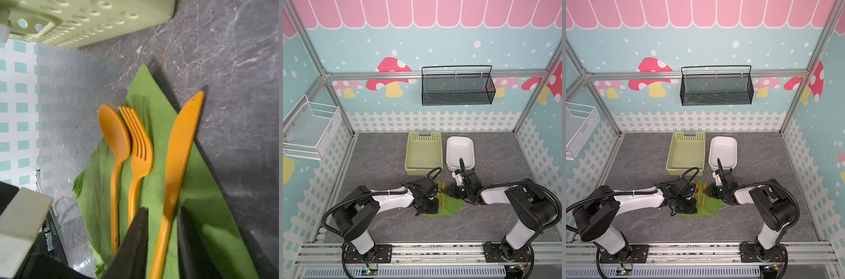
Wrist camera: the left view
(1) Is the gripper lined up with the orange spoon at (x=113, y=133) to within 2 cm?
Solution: nope
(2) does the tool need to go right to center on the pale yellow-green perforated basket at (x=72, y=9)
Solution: nope
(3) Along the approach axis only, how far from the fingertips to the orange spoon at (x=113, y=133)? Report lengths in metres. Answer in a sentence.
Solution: Ignoring sideways offset, the orange spoon at (x=113, y=133) is ahead of the fingertips along the tool axis by 0.057 m.
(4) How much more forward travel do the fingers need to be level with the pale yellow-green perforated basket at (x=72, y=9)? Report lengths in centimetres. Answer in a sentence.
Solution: The forward offset of the pale yellow-green perforated basket at (x=72, y=9) from the gripper's fingertips along the gripper's pointing direction is 4.6 cm.
